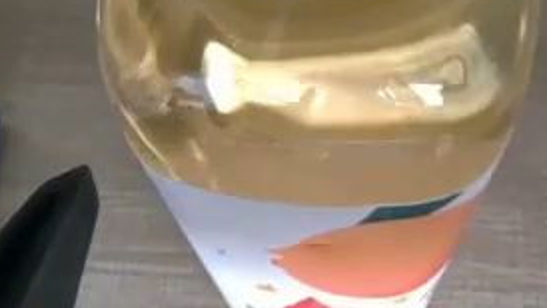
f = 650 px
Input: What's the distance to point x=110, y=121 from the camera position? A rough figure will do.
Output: Around 24 centimeters
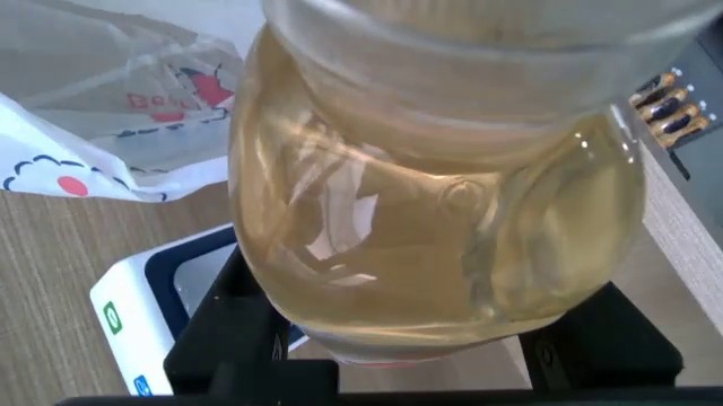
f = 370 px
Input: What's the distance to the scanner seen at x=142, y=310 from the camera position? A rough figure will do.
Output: Around 19 centimeters
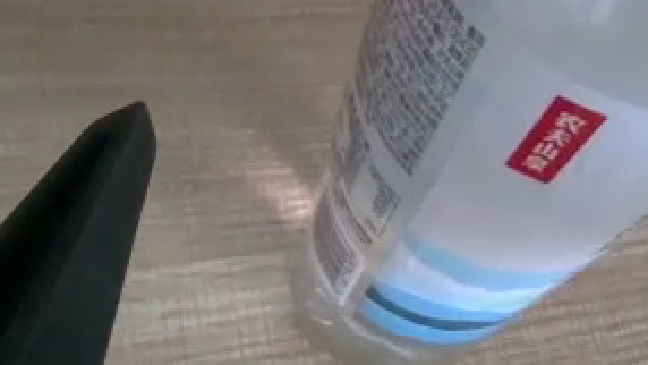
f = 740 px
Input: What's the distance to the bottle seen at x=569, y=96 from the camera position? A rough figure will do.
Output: Around 7 centimeters
